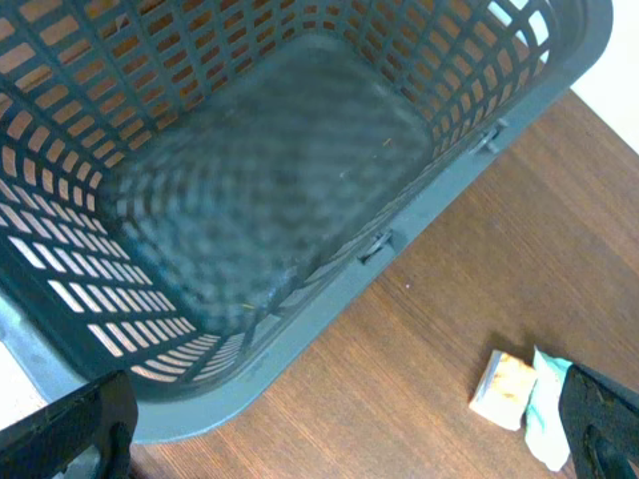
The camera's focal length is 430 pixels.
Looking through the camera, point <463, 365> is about 20.0 inches away.
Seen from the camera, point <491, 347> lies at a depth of 20.3 inches.
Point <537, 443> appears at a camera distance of 18.8 inches.
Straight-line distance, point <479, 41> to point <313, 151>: 8.8 inches.
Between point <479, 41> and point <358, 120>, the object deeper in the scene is point <358, 120>.
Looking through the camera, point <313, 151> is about 20.8 inches away.
